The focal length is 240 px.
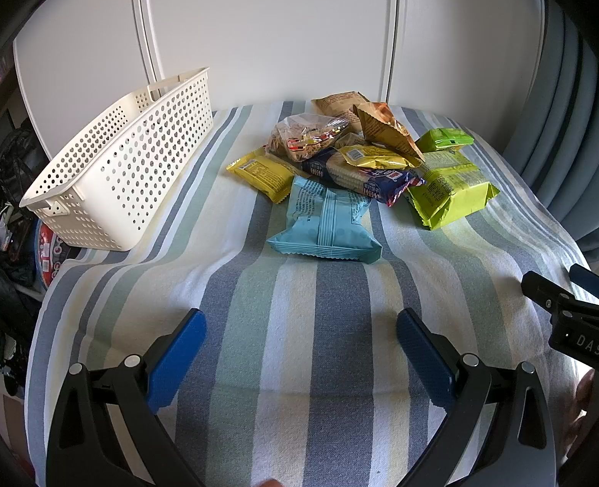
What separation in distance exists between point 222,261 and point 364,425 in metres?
0.137

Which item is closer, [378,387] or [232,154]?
[378,387]

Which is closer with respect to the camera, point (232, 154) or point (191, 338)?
point (191, 338)

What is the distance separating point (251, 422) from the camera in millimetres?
83

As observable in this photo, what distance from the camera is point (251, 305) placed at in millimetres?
123

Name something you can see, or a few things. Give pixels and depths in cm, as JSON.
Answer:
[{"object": "blue-and-red cracker pack", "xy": [375, 178], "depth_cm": 19.9}, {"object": "yellow packet", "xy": [260, 172], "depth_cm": 24.8}, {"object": "big lime-green pack", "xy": [448, 186], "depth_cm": 19.0}, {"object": "cream perforated basket", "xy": [118, 167], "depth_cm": 14.9}, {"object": "light blue packet", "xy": [325, 224], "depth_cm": 17.6}, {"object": "striped tablecloth", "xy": [302, 339], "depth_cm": 11.1}]

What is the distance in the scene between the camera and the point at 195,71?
274 mm

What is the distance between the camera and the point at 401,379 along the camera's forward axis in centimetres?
9.5

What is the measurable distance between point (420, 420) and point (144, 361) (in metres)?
0.125

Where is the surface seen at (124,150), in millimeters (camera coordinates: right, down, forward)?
(-151, -81, 152)

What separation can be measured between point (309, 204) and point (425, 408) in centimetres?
16.6

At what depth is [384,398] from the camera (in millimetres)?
90

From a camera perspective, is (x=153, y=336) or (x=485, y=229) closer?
(x=153, y=336)

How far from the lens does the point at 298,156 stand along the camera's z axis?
239 mm

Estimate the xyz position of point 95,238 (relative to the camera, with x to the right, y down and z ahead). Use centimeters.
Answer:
(-22.0, -0.6, 18.5)

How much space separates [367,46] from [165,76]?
1.259 ft

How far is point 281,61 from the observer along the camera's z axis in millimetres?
334

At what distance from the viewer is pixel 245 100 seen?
0.391 metres
